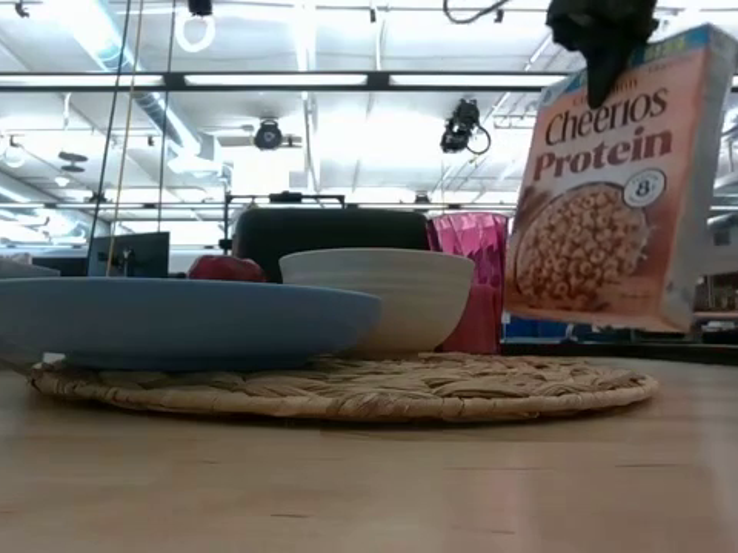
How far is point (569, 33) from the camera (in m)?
0.609
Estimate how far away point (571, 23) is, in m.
0.591
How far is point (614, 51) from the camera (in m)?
0.541
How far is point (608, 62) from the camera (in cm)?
54.9
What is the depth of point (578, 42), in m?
0.564
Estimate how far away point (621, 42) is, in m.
0.531
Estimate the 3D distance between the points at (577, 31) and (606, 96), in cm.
10.1
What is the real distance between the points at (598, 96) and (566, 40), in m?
0.109
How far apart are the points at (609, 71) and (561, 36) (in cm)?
9.9
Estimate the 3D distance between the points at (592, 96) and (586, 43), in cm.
5.8
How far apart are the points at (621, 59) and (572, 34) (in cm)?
9.3
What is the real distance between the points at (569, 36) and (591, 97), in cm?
10.0
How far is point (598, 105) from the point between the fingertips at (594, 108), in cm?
0.7
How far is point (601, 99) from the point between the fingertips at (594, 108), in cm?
1.2
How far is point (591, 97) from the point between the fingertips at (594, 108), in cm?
1.3
